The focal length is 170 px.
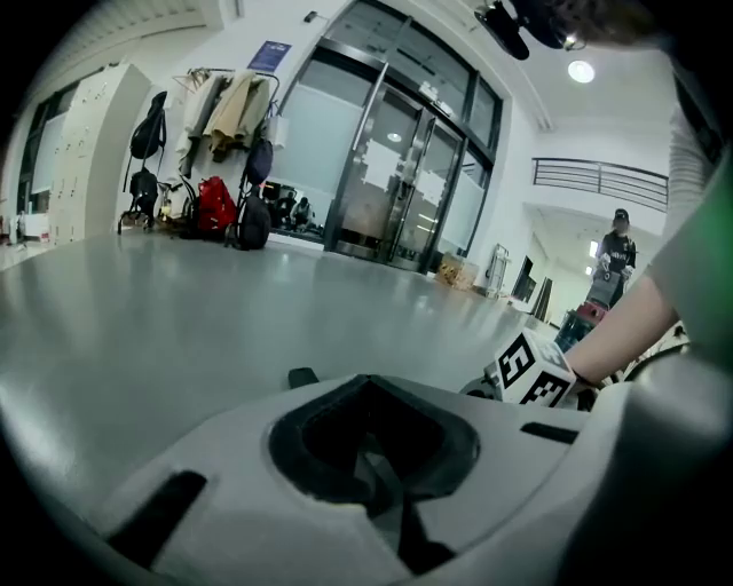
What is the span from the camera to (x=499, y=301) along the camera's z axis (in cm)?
306.9

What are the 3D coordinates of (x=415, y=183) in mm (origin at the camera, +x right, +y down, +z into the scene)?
(674, -1486, 2172)

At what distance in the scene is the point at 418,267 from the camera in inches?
109.61

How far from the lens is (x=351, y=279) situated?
115.4 centimetres

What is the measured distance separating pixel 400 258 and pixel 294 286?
2.05m

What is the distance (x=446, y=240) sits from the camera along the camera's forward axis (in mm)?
2836

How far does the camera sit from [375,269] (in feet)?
6.09

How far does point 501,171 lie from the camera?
7.885 ft

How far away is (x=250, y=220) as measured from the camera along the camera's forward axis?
1.08 meters

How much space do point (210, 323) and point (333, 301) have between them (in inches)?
17.79

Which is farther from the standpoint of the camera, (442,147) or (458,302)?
(442,147)

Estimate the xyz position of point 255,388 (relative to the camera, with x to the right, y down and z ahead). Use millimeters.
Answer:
(-194, 175, 245)

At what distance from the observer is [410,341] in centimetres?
57.9

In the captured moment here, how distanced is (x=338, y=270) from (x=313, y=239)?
0.93 m

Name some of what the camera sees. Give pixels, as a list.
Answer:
- person (617,245)

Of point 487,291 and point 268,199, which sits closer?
point 268,199

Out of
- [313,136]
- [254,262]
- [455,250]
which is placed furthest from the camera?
[455,250]

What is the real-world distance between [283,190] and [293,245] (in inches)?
25.59
